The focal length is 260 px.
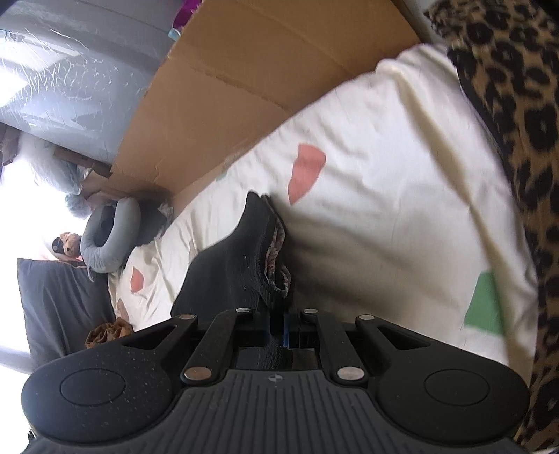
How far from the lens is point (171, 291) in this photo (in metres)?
0.501

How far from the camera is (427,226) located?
173 millimetres

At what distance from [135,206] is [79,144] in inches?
10.31

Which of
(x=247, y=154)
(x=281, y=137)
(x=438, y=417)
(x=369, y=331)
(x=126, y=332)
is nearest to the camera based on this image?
(x=438, y=417)

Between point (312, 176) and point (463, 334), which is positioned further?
point (312, 176)

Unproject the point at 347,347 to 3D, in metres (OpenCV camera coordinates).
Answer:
(0.020, 0.032, 0.069)

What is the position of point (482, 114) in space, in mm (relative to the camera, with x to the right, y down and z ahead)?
(143, -86, 125)

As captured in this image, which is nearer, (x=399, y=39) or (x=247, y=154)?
(x=399, y=39)

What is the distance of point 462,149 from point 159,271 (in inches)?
24.93

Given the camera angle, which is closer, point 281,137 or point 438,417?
point 438,417

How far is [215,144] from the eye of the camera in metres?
0.471

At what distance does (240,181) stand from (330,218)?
205 millimetres

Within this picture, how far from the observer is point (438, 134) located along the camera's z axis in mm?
170

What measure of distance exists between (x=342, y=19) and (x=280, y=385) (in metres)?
0.299

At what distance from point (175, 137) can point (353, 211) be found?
40.0 cm

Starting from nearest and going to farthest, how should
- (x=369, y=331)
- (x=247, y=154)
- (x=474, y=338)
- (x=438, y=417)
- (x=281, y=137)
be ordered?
(x=438, y=417) < (x=369, y=331) < (x=474, y=338) < (x=281, y=137) < (x=247, y=154)

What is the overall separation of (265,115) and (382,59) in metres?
0.198

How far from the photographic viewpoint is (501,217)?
0.415ft

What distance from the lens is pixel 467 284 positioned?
5.37 inches

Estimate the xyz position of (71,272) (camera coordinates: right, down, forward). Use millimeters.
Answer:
(-713, 122, 688)

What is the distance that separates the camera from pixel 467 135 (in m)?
0.150

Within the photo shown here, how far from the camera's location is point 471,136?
147mm

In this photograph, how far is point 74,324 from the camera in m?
0.641
